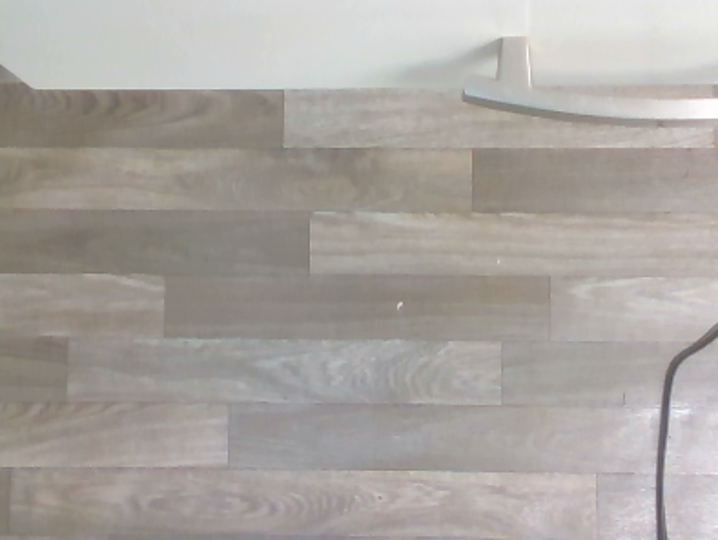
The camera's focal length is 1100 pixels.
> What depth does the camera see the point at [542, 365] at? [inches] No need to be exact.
44
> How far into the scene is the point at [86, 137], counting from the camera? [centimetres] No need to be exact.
115
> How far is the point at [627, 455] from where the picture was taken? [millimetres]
1100
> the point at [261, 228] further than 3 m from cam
No
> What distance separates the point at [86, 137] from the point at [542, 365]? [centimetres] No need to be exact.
52
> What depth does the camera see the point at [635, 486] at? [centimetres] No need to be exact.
110
